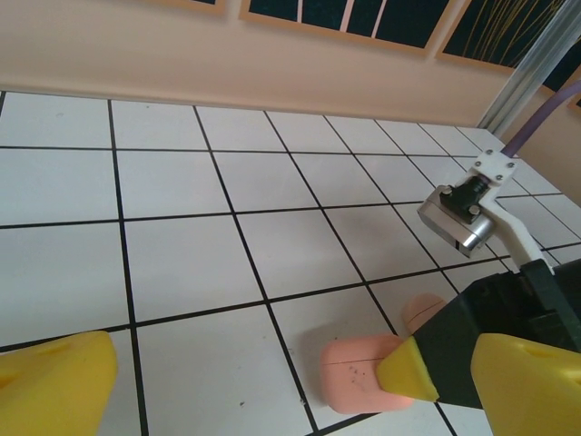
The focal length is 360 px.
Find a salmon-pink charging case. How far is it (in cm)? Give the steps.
Location: (349, 361)
Endpoints: (360, 338), (369, 413)
Apparent span = √((369 − 360)² + (413 − 338)²) = 76 px
Actual span ≈ 4.5 cm
Distance = focal length × actual span / apparent span = 360 × 4.5 / 76 = 21.3 cm
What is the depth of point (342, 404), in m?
0.223
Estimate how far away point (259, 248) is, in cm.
32.7
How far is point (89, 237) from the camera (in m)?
0.283
